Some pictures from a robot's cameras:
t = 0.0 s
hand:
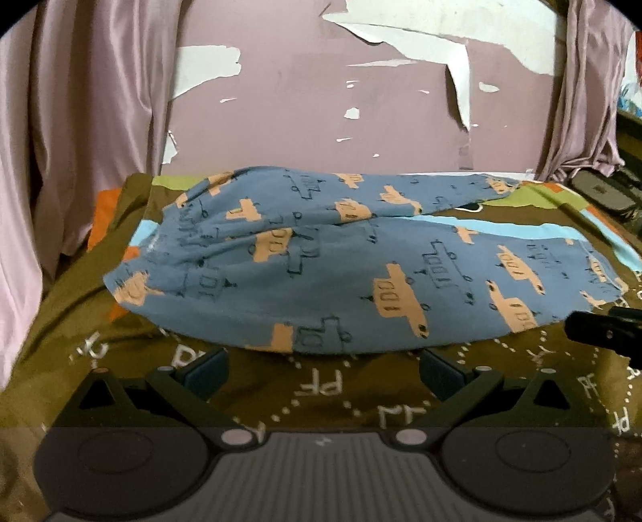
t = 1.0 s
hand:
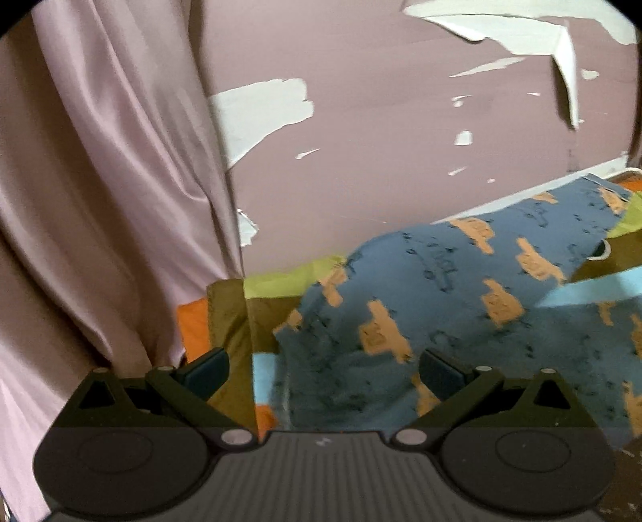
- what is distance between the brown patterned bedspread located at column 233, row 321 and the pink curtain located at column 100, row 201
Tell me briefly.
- approx 8.6 inches
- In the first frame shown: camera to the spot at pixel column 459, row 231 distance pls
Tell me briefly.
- Around 14.2 inches.
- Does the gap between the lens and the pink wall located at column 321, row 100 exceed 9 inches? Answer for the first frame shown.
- yep
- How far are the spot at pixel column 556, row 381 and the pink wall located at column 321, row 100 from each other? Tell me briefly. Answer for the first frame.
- Straight line: 20.7 inches.
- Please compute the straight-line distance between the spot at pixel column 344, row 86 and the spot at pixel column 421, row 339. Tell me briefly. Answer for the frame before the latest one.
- My estimate is 17.6 inches.
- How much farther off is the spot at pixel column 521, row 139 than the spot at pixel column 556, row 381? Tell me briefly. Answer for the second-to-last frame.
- Depth difference is 20.4 inches.
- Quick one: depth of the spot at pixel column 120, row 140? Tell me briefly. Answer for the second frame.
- The depth is 8.4 inches.
